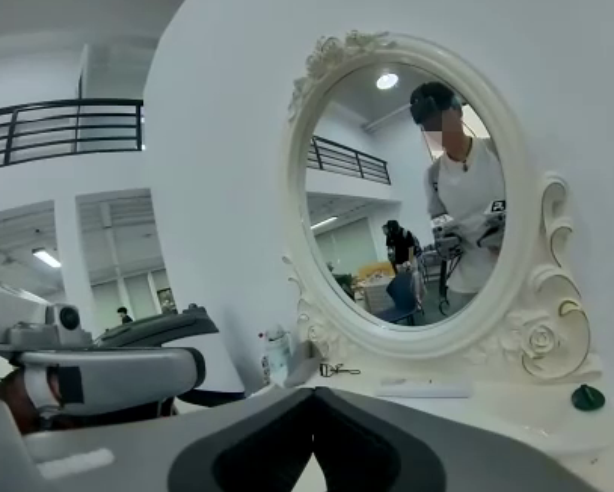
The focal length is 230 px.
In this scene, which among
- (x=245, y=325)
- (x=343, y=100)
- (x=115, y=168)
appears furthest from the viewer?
(x=115, y=168)

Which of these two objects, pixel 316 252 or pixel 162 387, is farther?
pixel 316 252

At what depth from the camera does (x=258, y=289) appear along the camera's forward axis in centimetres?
79.8

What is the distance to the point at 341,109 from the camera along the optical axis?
48.9 cm

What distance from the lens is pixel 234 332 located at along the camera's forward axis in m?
1.020

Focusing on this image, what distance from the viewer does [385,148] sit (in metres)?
0.443

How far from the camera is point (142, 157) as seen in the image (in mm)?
2113

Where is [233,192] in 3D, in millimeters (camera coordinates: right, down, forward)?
(-273, -202, 834)

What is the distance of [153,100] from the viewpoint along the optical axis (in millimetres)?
1660

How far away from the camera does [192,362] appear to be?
10.1cm

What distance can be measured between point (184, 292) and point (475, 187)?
173.3cm

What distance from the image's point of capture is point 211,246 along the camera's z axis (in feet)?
3.414

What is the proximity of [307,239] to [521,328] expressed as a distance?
50.7 cm

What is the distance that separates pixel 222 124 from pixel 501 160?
900 millimetres

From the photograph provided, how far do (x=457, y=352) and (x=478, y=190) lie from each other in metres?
0.287

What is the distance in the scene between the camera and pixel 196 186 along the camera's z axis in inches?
42.64

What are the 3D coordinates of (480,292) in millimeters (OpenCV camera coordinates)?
(299, 71, 329)

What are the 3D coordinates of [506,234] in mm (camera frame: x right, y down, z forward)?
(305, -28, 286)

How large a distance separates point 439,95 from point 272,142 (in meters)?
0.450

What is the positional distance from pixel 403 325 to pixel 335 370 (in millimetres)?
209

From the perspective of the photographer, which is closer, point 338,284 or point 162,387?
point 162,387

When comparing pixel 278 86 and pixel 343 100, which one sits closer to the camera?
pixel 343 100

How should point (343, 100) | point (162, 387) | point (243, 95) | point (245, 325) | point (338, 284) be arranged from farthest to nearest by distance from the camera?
point (245, 325) > point (243, 95) > point (338, 284) > point (343, 100) > point (162, 387)
